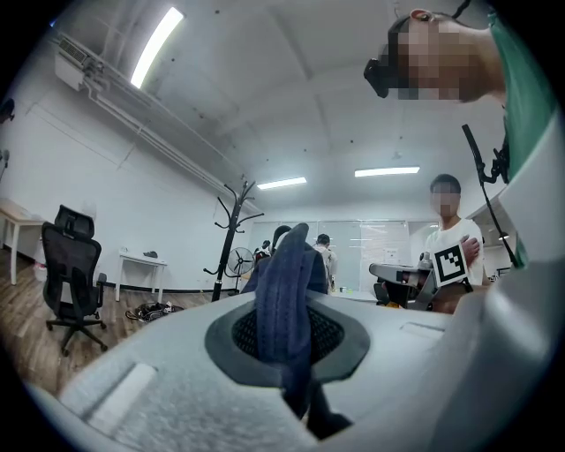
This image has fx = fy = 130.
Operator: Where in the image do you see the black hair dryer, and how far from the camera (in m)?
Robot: Not visible
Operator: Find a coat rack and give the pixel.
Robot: (230,234)
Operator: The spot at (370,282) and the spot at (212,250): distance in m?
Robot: 4.05
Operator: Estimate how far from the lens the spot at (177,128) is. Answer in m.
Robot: 2.25
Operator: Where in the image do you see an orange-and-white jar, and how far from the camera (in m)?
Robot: No orange-and-white jar in this image
